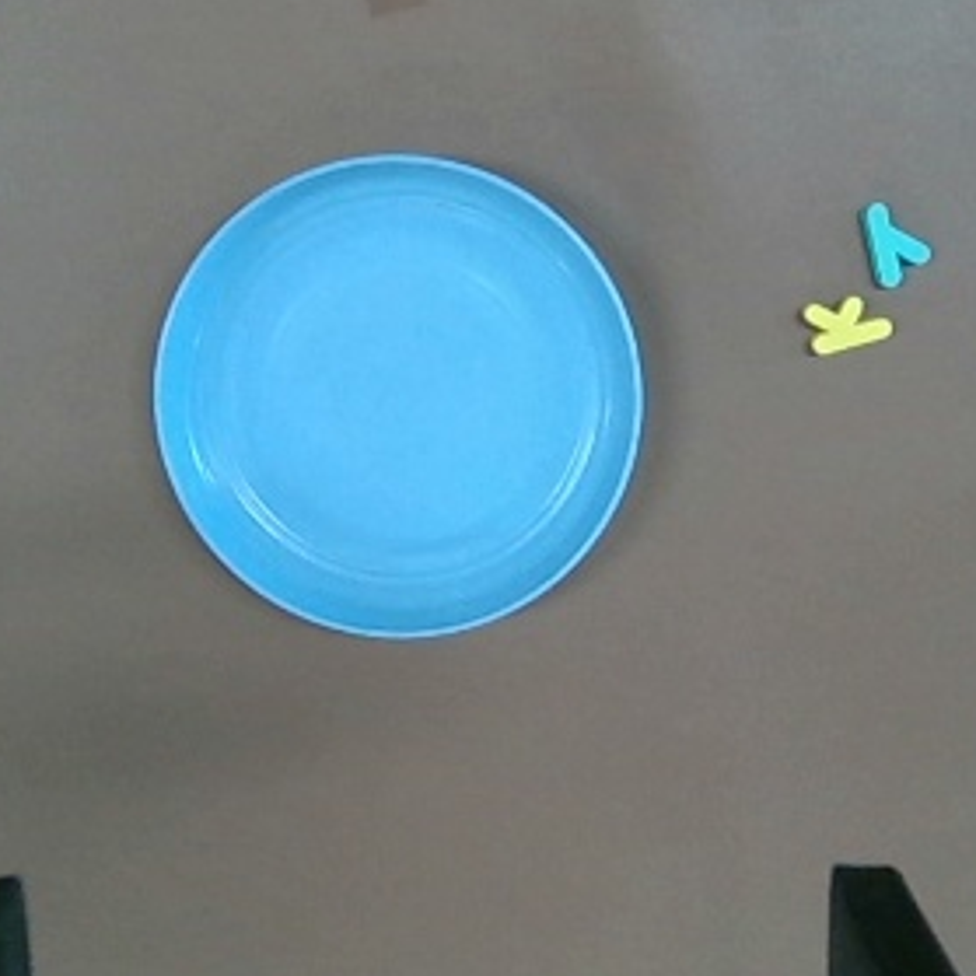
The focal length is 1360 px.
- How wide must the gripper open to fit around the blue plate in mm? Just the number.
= 200
